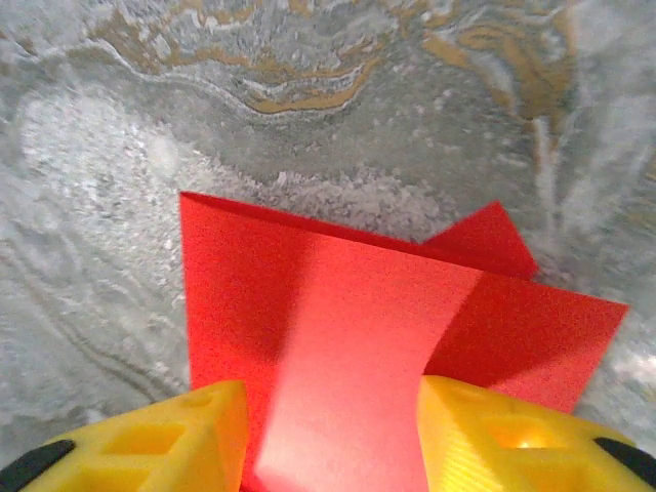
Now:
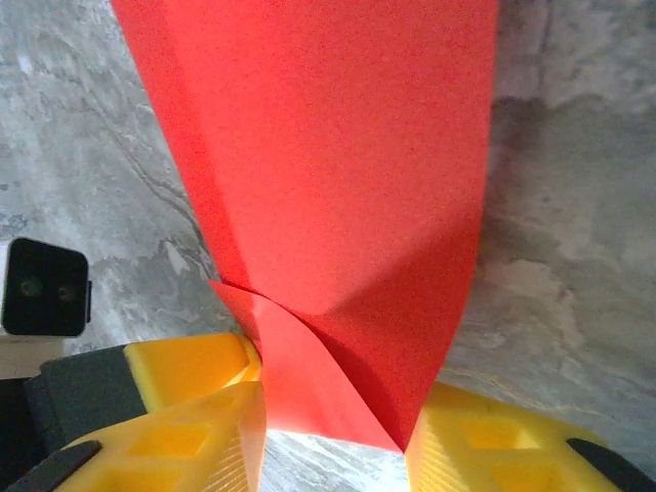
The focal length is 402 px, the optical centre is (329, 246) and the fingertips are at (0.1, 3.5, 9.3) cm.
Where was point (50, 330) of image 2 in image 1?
out of view
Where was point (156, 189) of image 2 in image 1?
[97, 358]
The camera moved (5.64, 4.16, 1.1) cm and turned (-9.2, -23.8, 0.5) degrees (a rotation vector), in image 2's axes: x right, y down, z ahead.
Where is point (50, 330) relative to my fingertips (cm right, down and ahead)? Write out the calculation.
Match in image 1: out of view, so can't triangulate
Estimated depth ≈ 17.8 cm
Right of the camera ≈ -12.5 cm
Down from the camera ≈ 3.8 cm
From the fingertips = (right, down, depth) - fingertips = (-12.5, 3.8, 17.8) - (0.1, 3.5, 9.3) = (-12.6, 0.3, 8.5) cm
Between the fingers? no
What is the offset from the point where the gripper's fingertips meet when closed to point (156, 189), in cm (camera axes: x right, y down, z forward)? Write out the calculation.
Match in image 1: (97, 358)
Lens distortion: small
Without the rotation = (97, 358) rotated by (9.2, 23.8, -0.5) degrees = (290, 281)
Shift in x = 290 - 156 = 134 px
Pixels from centre = 290 - 329 = -39 px
Depth = (focal length × move right - pixels from centre × move ahead) / shift = (402 × 5.64 - (-39) × 1.1) / 134 = (2267.28 - (-42.9)) / 134 = 2310.18 / 134 = 17.2 cm
Right of the camera = (x - centre x) × depth / focal length = (156 - 329) × 17.2 / 402 = -7.4 cm
Down from the camera = (y - centre y) × depth / focal length = (189 - 246) × 17.2 / 402 = -2.4 cm
From the fingertips = (right, down, depth) - fingertips = (-7.4, -2.4, 17.2) - (0.1, 3.5, 9.3) = (-7.5, -5.9, 7.9) cm
Between the fingers? no
